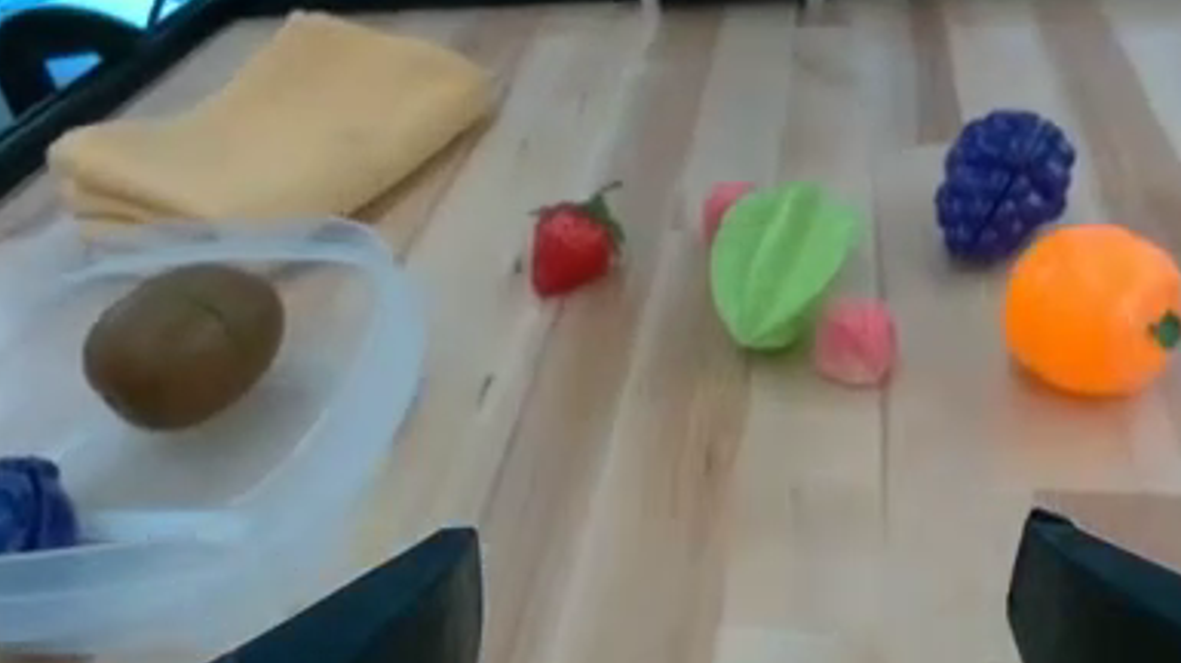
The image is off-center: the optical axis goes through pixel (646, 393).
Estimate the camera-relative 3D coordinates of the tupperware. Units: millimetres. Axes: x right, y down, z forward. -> (-124, 45, 240)
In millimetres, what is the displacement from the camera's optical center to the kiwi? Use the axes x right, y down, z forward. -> (-148, -18, 317)
